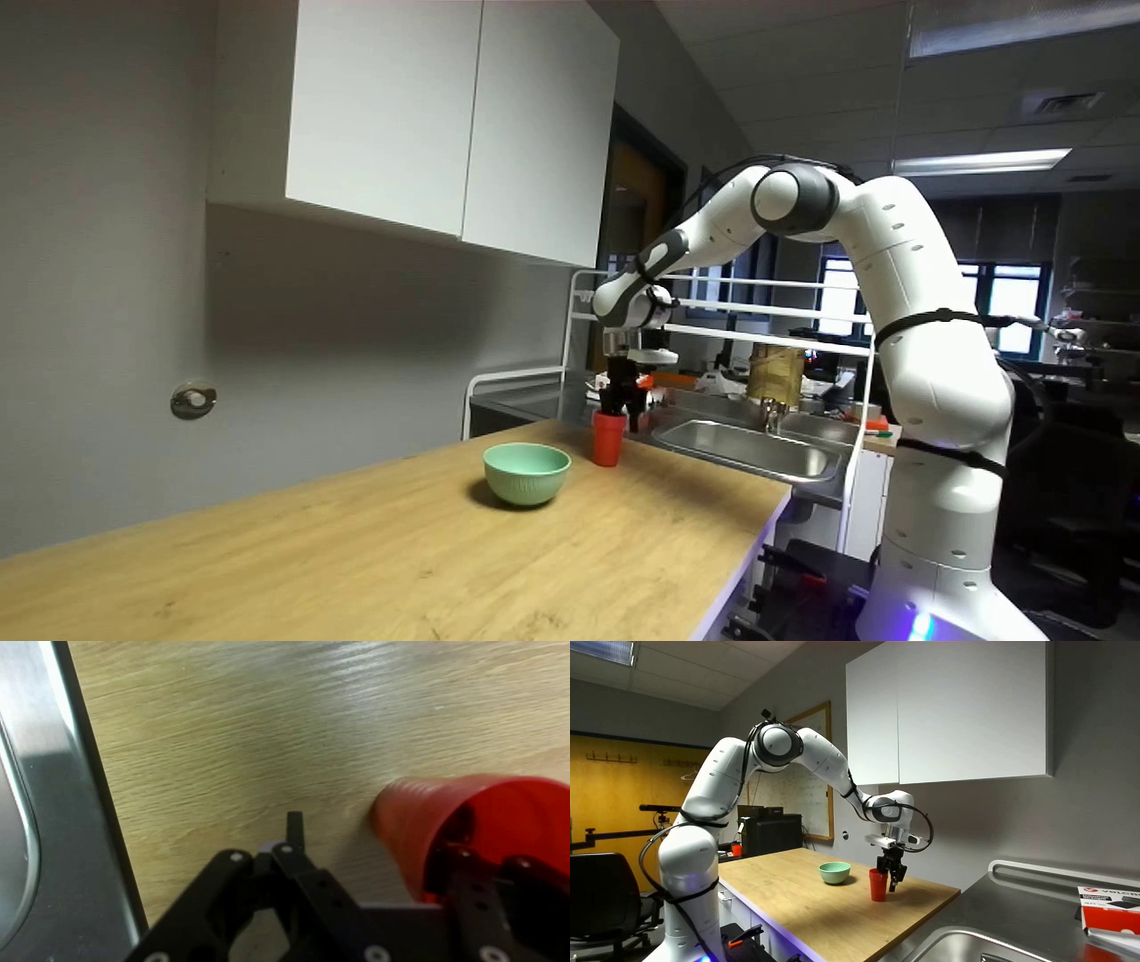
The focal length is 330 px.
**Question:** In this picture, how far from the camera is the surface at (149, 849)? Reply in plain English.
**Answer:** Its depth is about 23.4 cm.

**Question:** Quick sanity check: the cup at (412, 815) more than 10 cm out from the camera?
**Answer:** Yep

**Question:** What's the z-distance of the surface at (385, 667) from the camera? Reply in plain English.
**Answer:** The depth is 22.4 cm.

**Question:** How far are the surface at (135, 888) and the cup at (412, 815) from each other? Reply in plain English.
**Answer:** The distance is about 20.1 cm.

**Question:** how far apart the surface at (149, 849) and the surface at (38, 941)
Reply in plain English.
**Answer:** Somewhere around 11.6 cm.

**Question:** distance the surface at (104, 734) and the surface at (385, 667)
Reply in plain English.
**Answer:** About 19.8 cm, straight-line.

